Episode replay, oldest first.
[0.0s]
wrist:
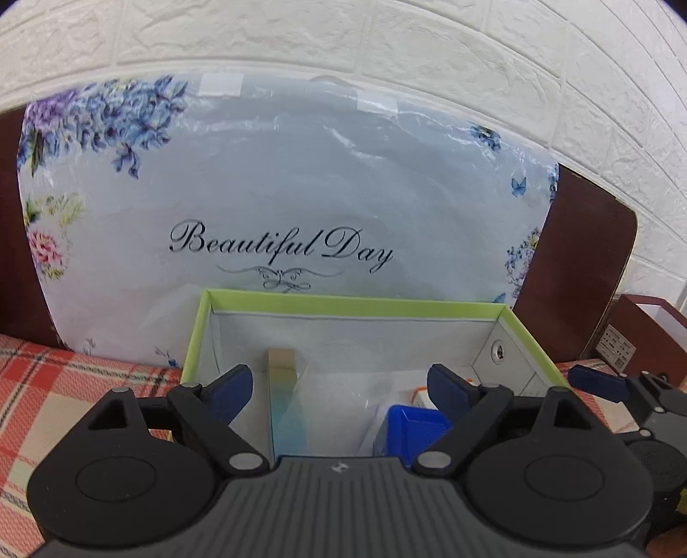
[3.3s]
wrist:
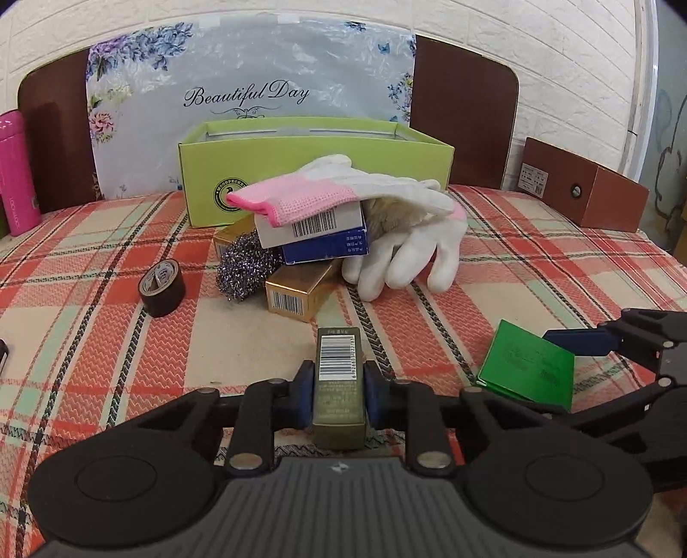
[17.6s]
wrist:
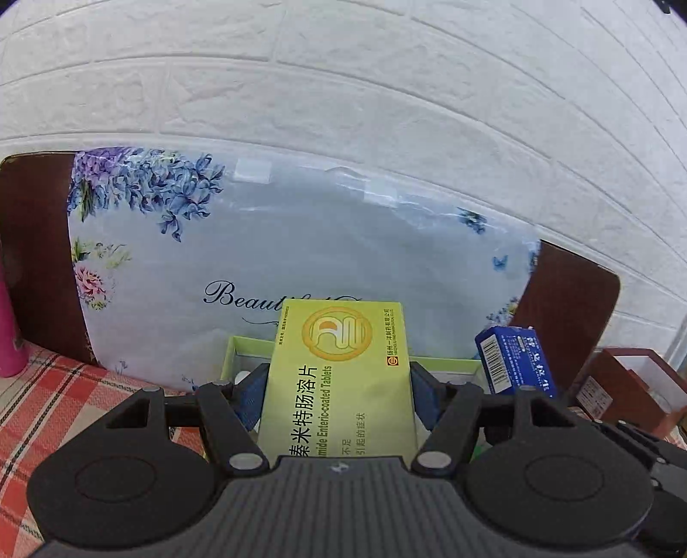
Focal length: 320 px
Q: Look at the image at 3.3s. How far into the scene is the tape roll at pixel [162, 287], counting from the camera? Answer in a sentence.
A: That's 19.1 centimeters.
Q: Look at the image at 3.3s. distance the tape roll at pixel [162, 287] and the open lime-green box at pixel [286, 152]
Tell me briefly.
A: Roughly 16.1 centimeters in a straight line.
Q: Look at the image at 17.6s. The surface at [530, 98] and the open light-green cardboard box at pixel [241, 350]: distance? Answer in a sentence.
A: That's roughly 38.3 centimeters.
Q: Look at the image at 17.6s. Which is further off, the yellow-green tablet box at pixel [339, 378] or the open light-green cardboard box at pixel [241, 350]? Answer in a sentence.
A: I'd go with the open light-green cardboard box.
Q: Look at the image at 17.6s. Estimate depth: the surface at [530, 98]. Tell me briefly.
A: Close to 23.5 centimeters.
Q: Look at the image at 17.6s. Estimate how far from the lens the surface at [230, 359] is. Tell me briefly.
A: About 27.0 centimeters from the camera.
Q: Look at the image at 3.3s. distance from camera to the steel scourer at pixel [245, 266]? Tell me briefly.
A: 19.1 centimeters or so.
